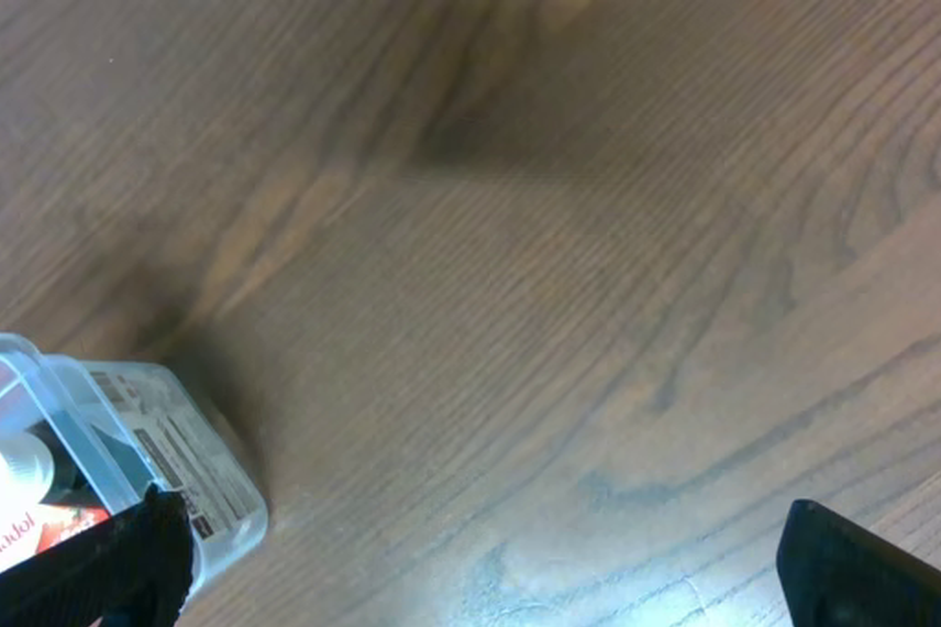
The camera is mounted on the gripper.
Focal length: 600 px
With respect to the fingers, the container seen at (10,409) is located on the left.
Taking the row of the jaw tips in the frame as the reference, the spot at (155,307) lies above it.
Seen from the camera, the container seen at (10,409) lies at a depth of 23.8 centimeters.
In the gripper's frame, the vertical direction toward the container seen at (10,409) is down.
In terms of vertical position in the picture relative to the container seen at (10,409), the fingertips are further down.
